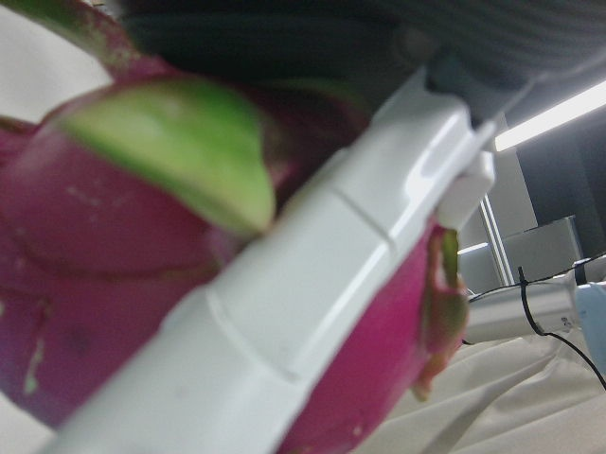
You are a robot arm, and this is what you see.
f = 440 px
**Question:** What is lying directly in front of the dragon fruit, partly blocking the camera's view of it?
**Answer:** A white gripper finger

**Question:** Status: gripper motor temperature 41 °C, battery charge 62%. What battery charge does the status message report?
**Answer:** 62%

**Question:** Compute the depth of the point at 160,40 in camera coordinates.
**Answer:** 8.5 cm

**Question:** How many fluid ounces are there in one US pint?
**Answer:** 16 fluid ounces

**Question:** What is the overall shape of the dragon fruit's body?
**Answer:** The body of the dragon fruit is rounded, roughly oval.

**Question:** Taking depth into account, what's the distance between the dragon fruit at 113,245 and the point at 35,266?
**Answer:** 1.6 cm

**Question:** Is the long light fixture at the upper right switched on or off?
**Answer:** The light fixture is switched on.

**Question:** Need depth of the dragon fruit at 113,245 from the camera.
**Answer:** 8.1 cm

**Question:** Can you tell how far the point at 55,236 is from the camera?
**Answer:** 8.2 cm

